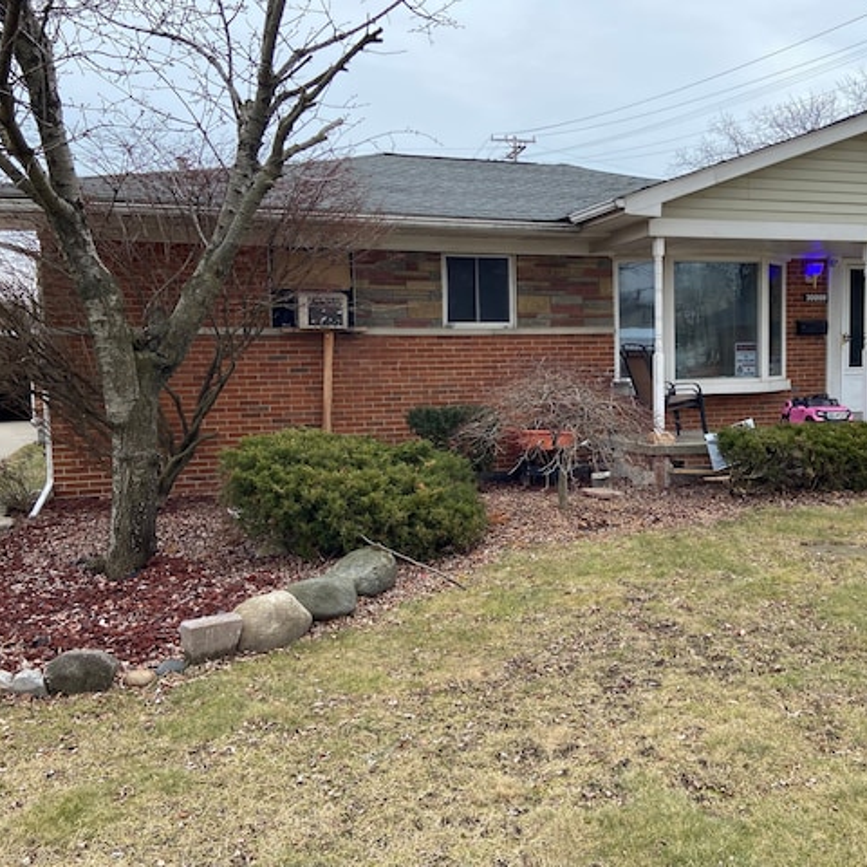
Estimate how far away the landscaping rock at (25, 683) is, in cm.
388.5
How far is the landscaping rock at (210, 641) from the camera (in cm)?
427.0
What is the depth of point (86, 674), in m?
3.895
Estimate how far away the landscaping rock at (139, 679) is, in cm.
400.4
